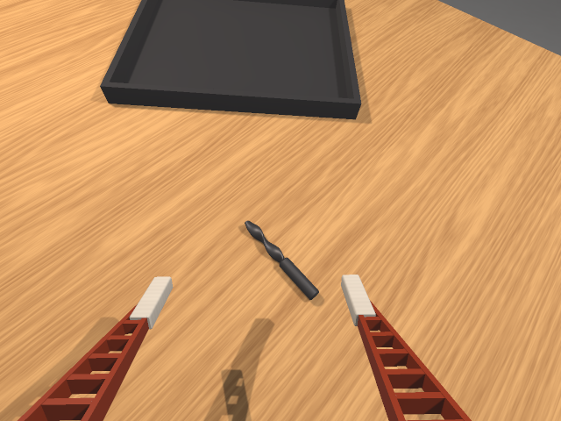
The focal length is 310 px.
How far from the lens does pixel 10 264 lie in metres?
0.21

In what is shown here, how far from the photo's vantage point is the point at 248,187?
0.26m

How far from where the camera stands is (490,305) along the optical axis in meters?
0.22

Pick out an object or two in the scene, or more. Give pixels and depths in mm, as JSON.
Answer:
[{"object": "tray", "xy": [237, 58], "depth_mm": 344}]

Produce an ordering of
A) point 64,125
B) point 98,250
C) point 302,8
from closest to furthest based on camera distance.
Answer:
point 98,250
point 64,125
point 302,8

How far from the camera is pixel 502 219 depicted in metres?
0.26

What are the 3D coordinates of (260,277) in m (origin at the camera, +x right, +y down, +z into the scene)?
(-0.014, 0.048, 0.222)

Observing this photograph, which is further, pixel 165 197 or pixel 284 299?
pixel 165 197

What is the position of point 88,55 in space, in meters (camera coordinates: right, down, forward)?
(-0.208, -0.167, 0.334)

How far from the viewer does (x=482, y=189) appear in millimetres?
276

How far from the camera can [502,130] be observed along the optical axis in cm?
31.7

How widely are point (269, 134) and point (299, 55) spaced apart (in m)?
0.13

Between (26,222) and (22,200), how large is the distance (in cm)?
2.2

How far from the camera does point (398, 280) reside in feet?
0.75

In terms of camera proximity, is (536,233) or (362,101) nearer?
(536,233)

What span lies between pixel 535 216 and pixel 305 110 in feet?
0.73

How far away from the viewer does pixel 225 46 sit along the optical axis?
35.4cm

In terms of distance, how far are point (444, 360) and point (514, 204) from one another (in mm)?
156
